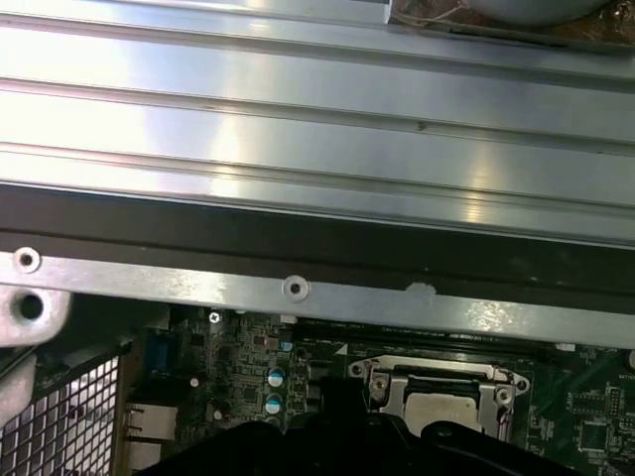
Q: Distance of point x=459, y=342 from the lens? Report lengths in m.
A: ~0.220 m
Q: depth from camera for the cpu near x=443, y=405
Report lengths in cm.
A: ~21.3 cm
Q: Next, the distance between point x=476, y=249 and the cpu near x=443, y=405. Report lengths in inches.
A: ~6.8 in
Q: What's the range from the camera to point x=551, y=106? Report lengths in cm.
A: ~24.5 cm
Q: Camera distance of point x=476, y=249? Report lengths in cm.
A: ~7.1 cm
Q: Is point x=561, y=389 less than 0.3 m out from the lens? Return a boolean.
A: true
